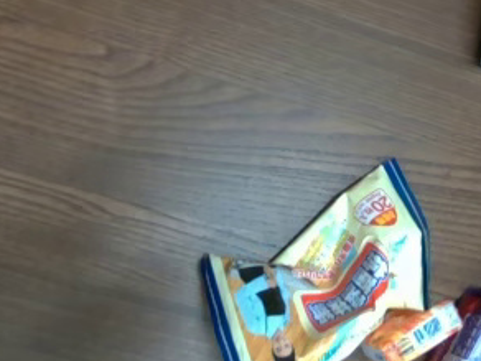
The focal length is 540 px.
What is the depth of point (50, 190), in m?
0.44
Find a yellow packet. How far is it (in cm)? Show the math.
Position in the image: (297, 305)
Edges: (221, 349), (429, 238)
Span in pixels = sqrt((429 - 221)^2 + (349 - 238)^2) = 236 px
True span ≈ 19.8 cm
Distance = focal length * true span / span in pixels = 540 * 19.8 / 236 = 45.3 cm
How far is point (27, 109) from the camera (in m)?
0.43
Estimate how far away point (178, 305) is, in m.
0.45
